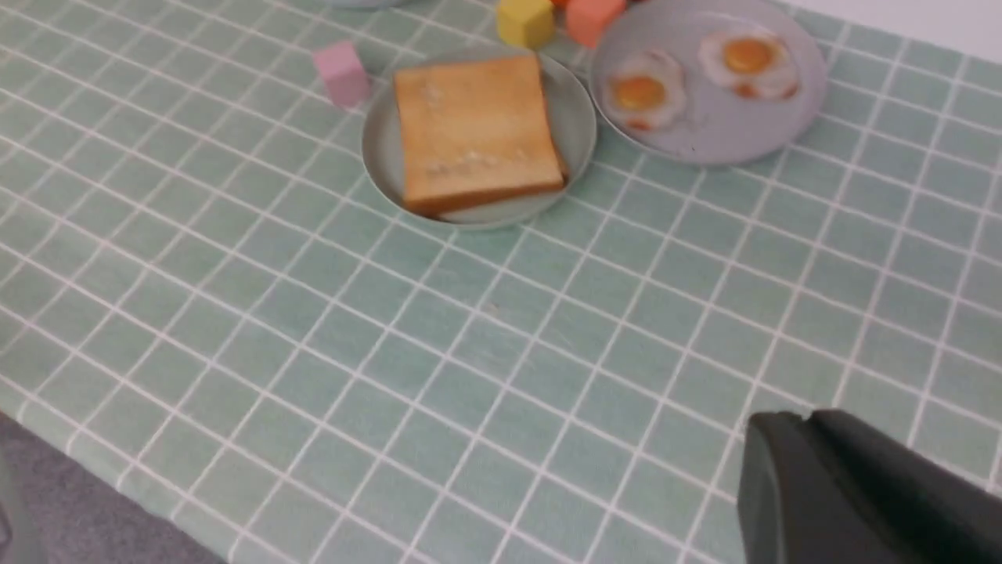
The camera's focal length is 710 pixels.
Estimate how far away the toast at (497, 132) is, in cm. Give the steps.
Actual size: about 11.0 cm
Edges: (403, 144), (549, 126)
Apparent size = sqrt((549 - 403)^2 + (144 - 126)^2) = 147 px
Depth = focal length * actual size / apparent size = 710 * 11.0 / 147 = 53.1 cm
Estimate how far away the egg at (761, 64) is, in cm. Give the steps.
Actual size: about 7.5 cm
Edges: (701, 64), (794, 64)
Apparent size = 794 - 701 = 93 px
Depth = focal length * actual size / apparent size = 710 * 7.5 / 93 = 57.3 cm
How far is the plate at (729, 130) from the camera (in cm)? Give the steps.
Actual size: about 18.7 cm
Edges: (589, 82), (826, 82)
Apparent size = 826 - 589 = 237 px
Depth = focal length * actual size / apparent size = 710 * 18.7 / 237 = 56.0 cm
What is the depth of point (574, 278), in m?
0.517
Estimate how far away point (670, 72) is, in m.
0.593
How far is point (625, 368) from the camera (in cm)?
47.9
